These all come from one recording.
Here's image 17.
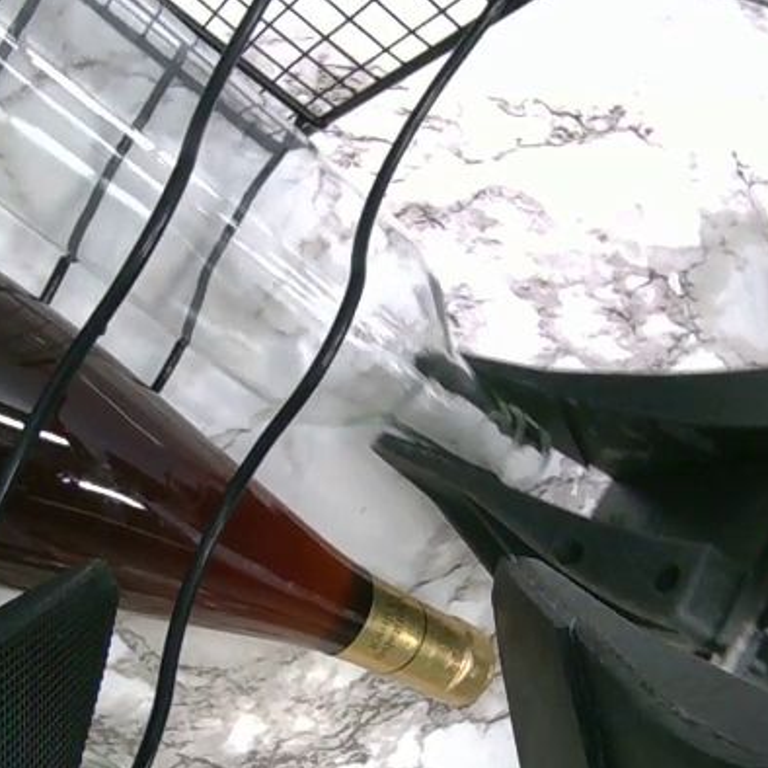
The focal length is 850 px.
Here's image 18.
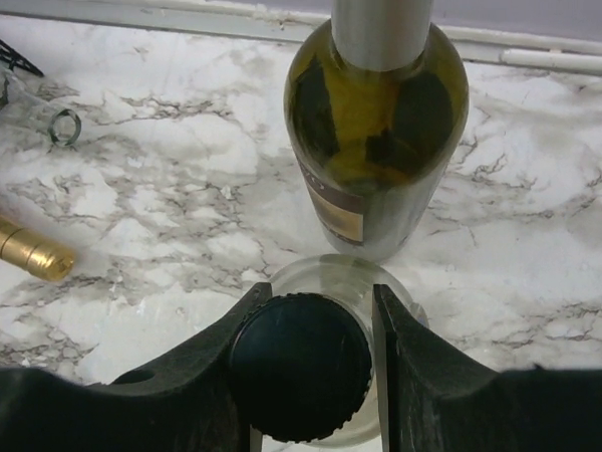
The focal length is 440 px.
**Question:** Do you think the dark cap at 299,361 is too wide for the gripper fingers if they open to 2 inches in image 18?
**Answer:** no

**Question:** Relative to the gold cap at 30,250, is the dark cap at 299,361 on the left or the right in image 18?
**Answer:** right

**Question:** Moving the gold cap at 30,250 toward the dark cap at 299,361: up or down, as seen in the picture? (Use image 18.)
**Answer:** down

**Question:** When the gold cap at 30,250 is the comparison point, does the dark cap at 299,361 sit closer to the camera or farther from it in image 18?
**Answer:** closer

